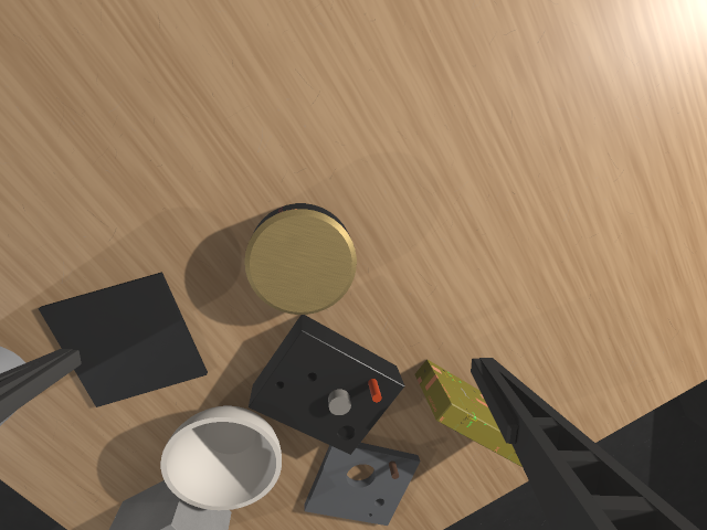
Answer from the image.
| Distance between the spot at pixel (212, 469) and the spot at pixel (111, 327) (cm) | 16.3 |
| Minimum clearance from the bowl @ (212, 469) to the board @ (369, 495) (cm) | 5.3 |
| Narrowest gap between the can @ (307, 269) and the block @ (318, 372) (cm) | 1.3 |
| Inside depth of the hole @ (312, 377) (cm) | 0.8 |
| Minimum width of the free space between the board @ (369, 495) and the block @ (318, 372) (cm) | 1.0 |
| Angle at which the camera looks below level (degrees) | 71 |
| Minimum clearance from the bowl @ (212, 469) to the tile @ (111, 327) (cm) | 2.8 |
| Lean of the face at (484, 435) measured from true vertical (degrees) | 90 |
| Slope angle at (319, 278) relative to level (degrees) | 0 |
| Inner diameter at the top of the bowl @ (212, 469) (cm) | 9.1 |
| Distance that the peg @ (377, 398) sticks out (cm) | 2.2 |
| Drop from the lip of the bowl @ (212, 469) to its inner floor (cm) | 3.8 |
